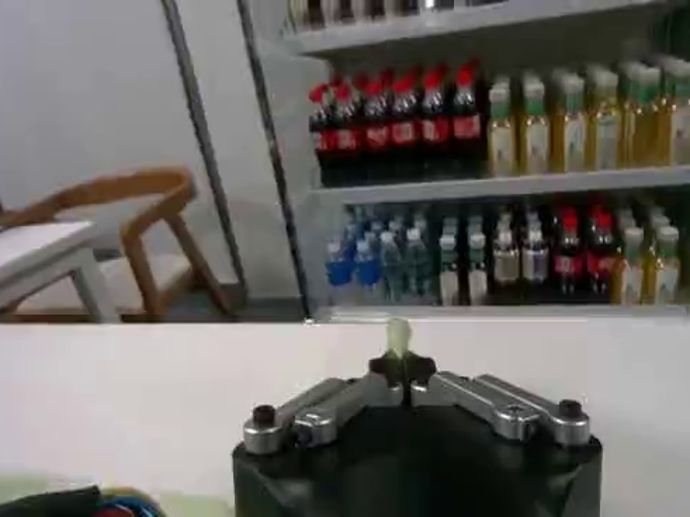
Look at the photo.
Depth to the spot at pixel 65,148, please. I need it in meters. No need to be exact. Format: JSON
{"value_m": 2.2}
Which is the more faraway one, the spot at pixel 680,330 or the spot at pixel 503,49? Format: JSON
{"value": "spot at pixel 503,49"}
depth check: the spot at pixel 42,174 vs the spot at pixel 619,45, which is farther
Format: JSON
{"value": "spot at pixel 42,174"}
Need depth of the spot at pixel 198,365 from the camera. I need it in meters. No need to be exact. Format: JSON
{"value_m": 0.4}
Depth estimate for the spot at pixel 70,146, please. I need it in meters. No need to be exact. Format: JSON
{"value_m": 2.1}
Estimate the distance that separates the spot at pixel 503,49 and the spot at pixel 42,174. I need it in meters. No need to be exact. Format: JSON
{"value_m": 2.1}
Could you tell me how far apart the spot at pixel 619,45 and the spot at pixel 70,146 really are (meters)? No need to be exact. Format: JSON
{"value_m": 2.1}
